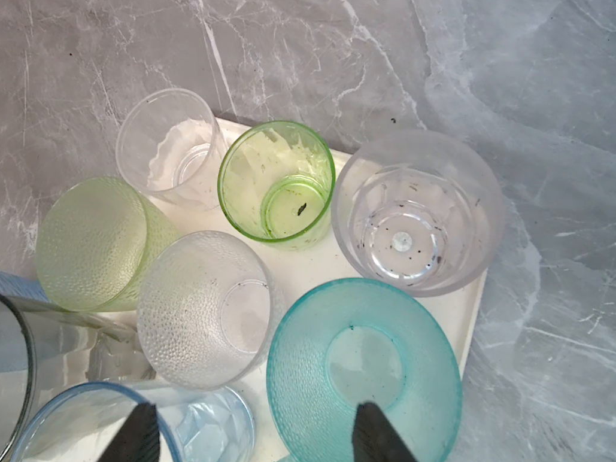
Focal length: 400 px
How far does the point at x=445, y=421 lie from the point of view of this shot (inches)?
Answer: 6.7 inches
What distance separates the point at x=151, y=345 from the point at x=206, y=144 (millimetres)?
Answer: 176 millimetres
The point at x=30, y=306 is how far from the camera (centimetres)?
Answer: 19.3 centimetres
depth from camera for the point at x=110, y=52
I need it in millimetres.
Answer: 389 millimetres
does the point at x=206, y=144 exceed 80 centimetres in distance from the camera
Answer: No
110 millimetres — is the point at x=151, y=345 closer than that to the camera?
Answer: No
